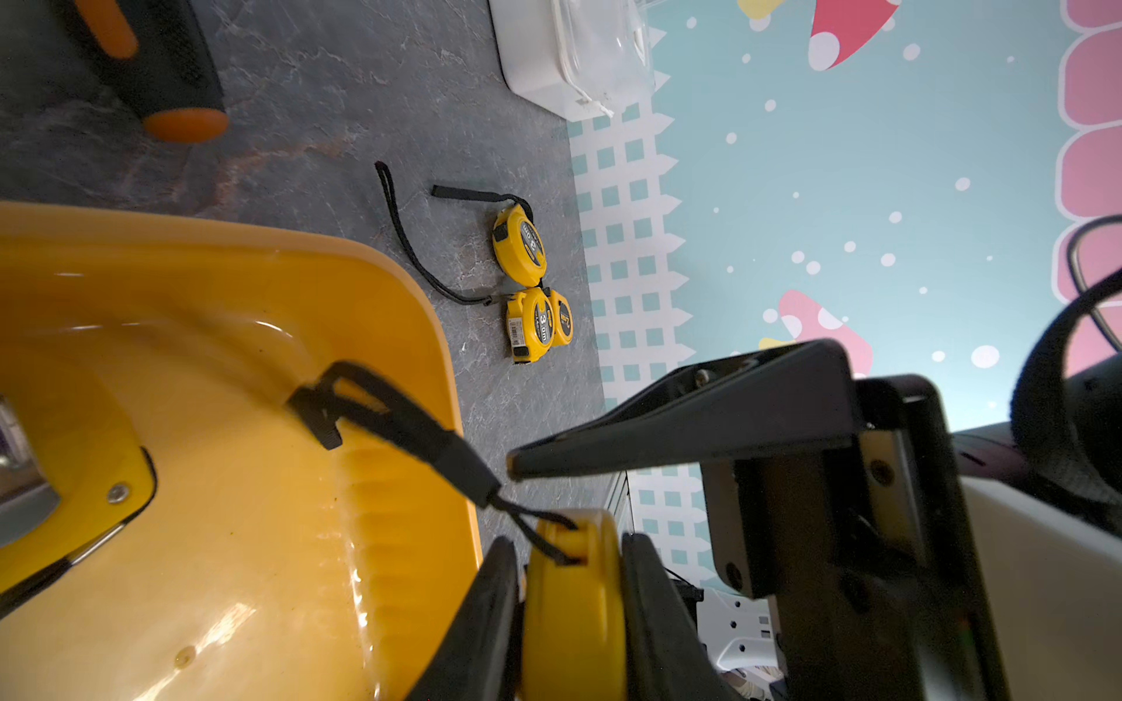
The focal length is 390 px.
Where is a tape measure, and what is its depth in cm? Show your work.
Pixel: (573, 613)
Endpoints: (525, 605), (623, 605)
Apparent span = 623 - 525 = 98 px
Real span ≈ 1.9 cm
Depth = focal length * real span / apparent span = 390 * 1.9 / 98 = 7.6 cm
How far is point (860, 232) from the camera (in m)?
0.57
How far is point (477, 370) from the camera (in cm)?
31.8
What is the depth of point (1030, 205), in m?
0.51
